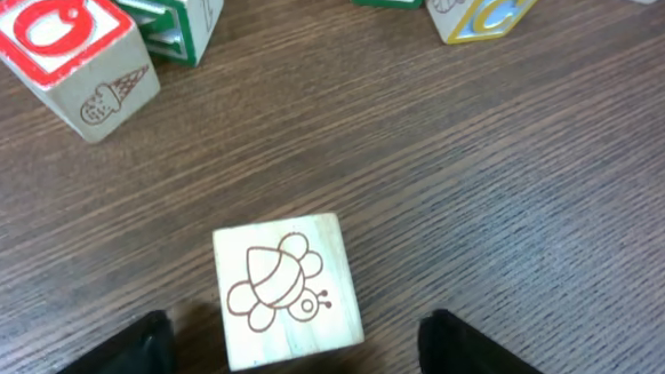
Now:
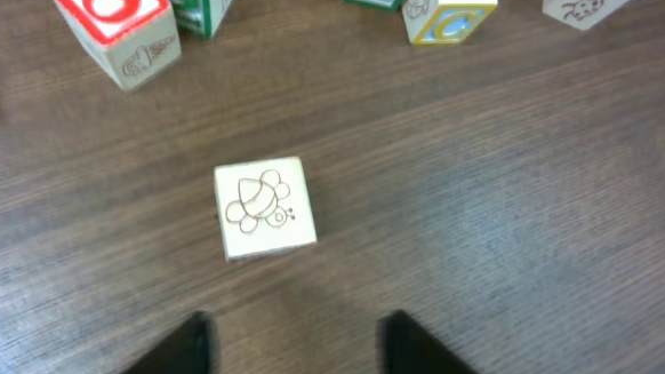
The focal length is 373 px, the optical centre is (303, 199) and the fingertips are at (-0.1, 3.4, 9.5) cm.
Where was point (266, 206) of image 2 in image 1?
[288, 289]
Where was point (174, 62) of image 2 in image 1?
[152, 100]
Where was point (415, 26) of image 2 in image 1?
[448, 21]
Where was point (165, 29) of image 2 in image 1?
[131, 57]
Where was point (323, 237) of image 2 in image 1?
[371, 309]
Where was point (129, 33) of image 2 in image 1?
[80, 66]
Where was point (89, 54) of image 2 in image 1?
[43, 103]
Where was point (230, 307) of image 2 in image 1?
out of view
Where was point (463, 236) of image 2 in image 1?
[558, 282]
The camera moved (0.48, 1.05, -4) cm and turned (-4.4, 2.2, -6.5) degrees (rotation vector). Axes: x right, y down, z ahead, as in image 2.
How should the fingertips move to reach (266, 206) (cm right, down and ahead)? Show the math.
Match in image 1: (288, 289)
Lens distortion: small
Without the rotation = (288, 289) rotated by (4.4, -2.2, 6.5) degrees = (266, 256)
Shift in y = 256 - 206 = 50 px
Pixels from centre = 256 - 199 = 57 px
Depth = (focal length * move down - pixels from centre * move ahead) / shift = (373 * 1.05 - 57 * (-4)) / 50 = (391.65 - (-228)) / 50 = 619.65 / 50 = 12.4 cm
Right of the camera = (x - centre x) * depth / focal length = (266 - 303) * 12.4 / 373 = -1.2 cm
Down from the camera = (y - centre y) * depth / focal length = (206 - 199) * 12.4 / 373 = 0.2 cm
Offset = (right, down, depth) - fingertips = (-1.2, 0.2, 12.4) - (-0.1, 3.4, 9.5) = (-1.1, -3.2, 2.9) cm
Between the fingers? no
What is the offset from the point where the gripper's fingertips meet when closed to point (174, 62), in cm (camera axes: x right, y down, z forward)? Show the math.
Match in image 1: (152, 100)
Lens distortion: small
Without the rotation = (152, 100) rotated by (4.4, -2.2, 6.5) degrees = (145, 49)
Shift in x = 145 - 174 = -29 px
Pixels from centre = 145 - 303 = -158 px
Depth = (focal length * move right - pixels from centre * move ahead) / shift = (373 * 0.48 - (-158) * (-4)) / (-29) = (179.04 - 632) / (-29) = -452.96 / (-29) = 15.6 cm
Right of the camera = (x - centre x) * depth / focal length = (174 - 303) * 15.6 / 373 = -5.4 cm
Down from the camera = (y - centre y) * depth / focal length = (62 - 199) * 15.6 / 373 = -5.7 cm
Offset = (right, down, depth) - fingertips = (-5.4, -5.7, 15.6) - (-0.1, 3.4, 9.5) = (-5.3, -9.1, 6.1) cm
Between the fingers? no
